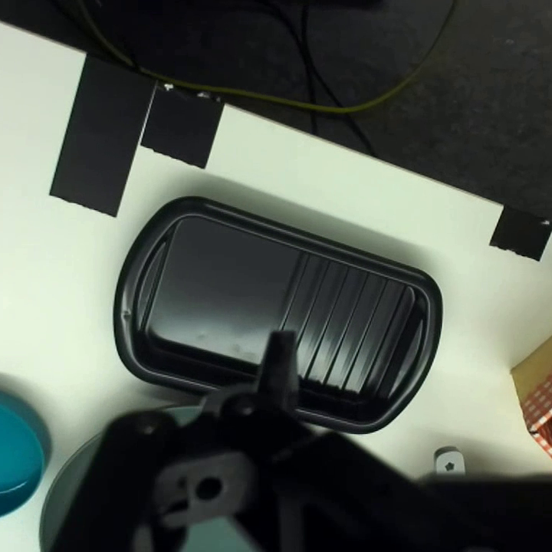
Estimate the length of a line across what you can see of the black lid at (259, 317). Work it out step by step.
True size: about 25.7 cm
Endpoints: (121, 271), (426, 373)
Size in the image = sqrt((426 - 121)^2 + (373 - 271)^2) = 322 px
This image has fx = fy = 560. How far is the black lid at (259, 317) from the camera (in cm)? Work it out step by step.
Distance from the camera = focal length * true size / size in the image = 560 * 25.7 / 322 = 44.7 cm
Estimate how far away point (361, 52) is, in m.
1.125
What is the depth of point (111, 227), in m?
0.443
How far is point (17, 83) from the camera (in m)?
0.407
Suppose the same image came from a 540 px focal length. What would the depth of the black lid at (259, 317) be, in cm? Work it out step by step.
Distance from the camera = focal length * true size / size in the image = 540 * 25.7 / 322 = 43.1 cm
